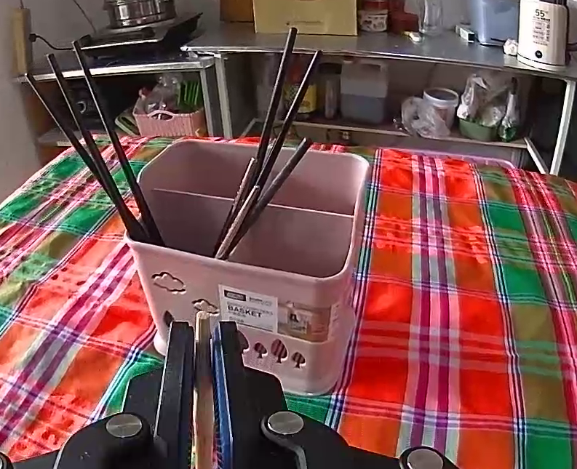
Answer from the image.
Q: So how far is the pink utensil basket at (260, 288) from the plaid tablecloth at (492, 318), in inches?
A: 8.8 inches
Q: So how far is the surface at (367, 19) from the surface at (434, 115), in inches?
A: 15.1 inches
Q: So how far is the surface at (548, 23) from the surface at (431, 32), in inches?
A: 17.7 inches
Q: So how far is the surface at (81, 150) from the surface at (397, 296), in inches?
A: 11.1 inches
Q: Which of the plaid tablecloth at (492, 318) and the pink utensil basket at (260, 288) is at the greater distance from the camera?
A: the plaid tablecloth
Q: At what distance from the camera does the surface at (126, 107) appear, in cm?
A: 145.4 centimeters
